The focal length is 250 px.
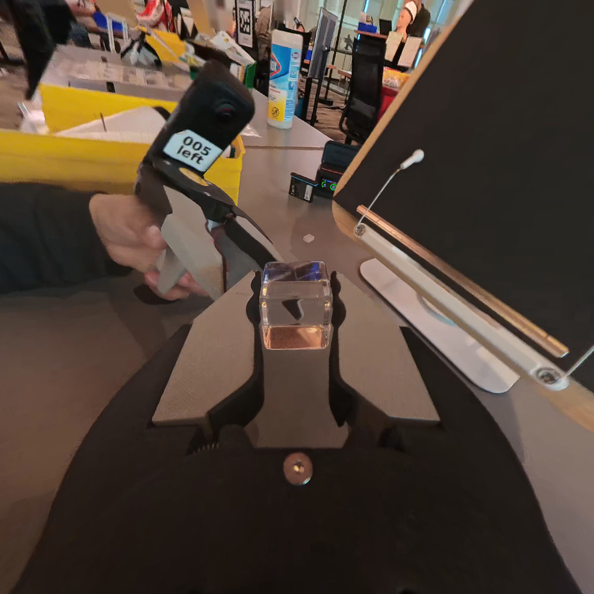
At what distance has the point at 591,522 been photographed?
200 mm

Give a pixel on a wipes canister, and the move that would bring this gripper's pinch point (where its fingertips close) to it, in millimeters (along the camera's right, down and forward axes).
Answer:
(284, 80), offset (-34, -603, 558)

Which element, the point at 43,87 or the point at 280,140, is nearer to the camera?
the point at 43,87

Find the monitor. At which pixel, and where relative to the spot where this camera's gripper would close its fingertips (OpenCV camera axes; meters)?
(482, 161), offset (0.163, -0.105, 0.066)

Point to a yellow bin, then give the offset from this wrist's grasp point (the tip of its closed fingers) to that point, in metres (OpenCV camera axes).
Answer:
(64,154), offset (-0.257, -0.144, 0.123)

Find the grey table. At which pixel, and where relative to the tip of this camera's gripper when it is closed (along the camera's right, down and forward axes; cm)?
(80, 353), offset (-18.8, 6.4, 6.4)

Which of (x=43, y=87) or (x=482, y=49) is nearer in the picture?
(x=482, y=49)

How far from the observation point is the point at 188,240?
5.72 inches

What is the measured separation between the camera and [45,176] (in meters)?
0.289

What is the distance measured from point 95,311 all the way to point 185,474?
10.53 inches

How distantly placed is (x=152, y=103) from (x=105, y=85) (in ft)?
2.125

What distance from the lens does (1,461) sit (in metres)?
0.162

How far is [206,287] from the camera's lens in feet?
0.453

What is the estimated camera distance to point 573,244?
18.4cm

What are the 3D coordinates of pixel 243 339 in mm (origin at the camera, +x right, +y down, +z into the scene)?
(-19, 15, 87)

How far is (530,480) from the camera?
21.3 centimetres

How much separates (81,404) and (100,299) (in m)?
0.112

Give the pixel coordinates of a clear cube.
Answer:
[295,305]

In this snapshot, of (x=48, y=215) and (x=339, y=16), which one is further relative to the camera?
(x=339, y=16)

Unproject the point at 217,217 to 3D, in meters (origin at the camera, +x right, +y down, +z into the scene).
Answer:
(-0.070, -0.070, 0.220)

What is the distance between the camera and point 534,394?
0.275 m

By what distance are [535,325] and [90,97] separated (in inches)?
25.25
